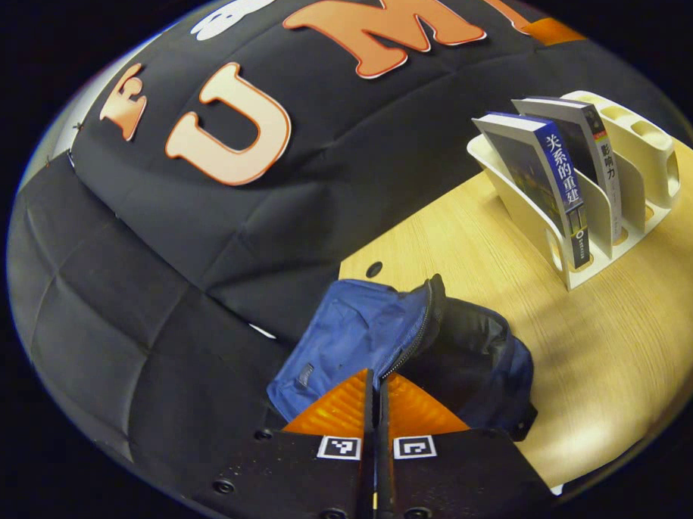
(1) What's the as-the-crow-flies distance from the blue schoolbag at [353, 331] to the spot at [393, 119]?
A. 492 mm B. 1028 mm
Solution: A. 492 mm
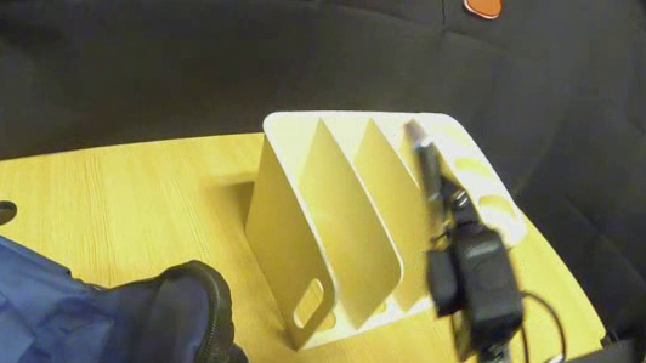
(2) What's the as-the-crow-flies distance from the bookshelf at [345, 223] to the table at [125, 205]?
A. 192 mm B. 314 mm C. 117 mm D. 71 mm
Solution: B. 314 mm
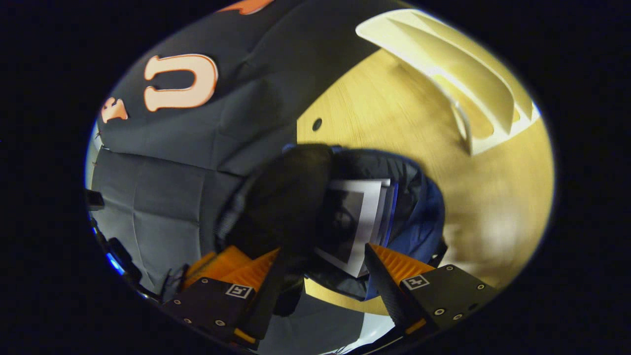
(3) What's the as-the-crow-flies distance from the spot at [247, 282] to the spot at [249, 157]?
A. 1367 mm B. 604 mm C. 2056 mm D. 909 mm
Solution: B. 604 mm
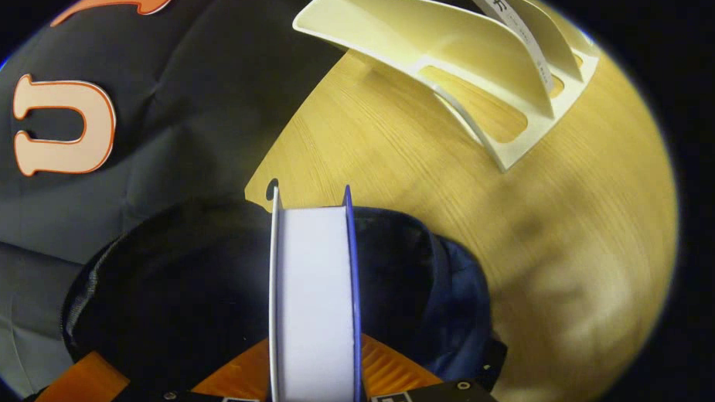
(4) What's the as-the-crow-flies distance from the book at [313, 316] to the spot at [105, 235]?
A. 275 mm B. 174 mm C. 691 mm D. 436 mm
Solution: C. 691 mm
